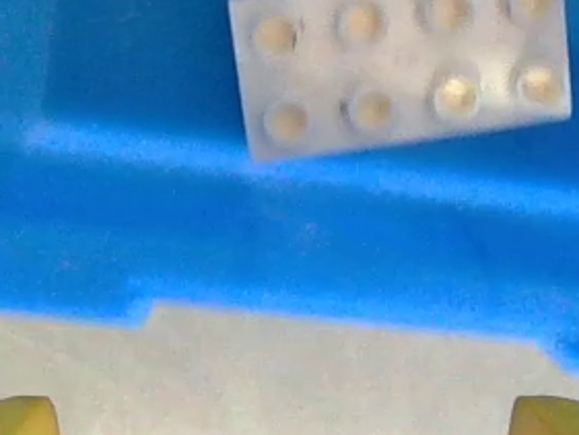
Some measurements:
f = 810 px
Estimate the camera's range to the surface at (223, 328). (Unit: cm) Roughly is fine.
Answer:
approximately 19 cm
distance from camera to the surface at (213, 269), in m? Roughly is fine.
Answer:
approximately 0.12 m
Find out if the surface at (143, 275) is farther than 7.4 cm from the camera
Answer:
yes
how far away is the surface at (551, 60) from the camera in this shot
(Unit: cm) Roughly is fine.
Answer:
approximately 15 cm
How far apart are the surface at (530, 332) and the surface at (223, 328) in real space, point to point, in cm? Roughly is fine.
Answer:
approximately 8 cm
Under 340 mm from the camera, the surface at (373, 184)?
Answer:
yes
